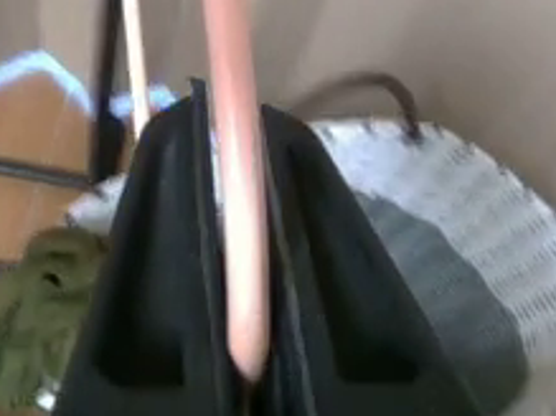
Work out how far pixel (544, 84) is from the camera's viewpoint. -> about 1.137 meters
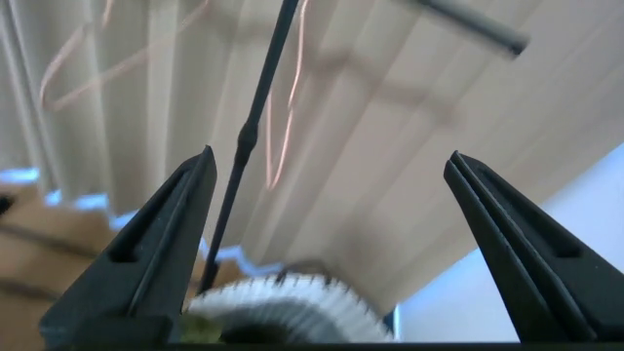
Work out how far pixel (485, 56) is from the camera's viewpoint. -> about 0.683 meters
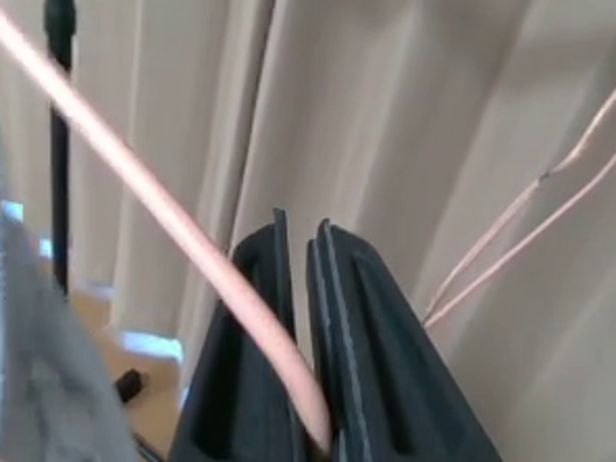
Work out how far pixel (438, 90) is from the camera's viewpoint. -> about 0.767 meters
